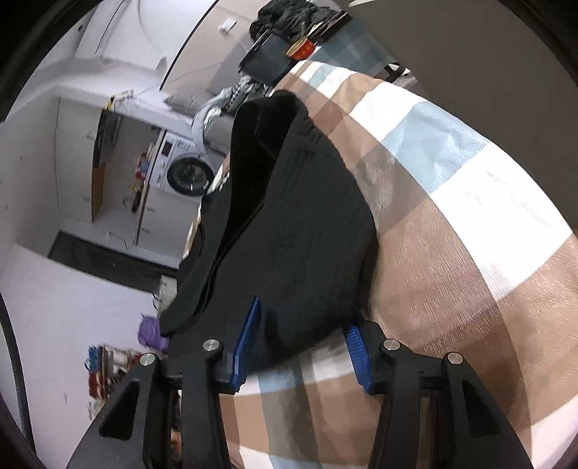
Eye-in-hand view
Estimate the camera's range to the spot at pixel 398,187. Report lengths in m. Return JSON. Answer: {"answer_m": 0.13}
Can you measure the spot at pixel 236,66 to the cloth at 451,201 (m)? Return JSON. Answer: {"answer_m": 2.47}
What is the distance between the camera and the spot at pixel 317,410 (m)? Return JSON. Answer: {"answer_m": 0.13}
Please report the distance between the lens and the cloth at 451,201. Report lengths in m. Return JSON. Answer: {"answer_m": 0.10}
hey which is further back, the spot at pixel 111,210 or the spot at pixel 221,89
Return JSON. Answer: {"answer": "spot at pixel 111,210"}
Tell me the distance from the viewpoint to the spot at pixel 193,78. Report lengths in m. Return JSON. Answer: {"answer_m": 1.59}
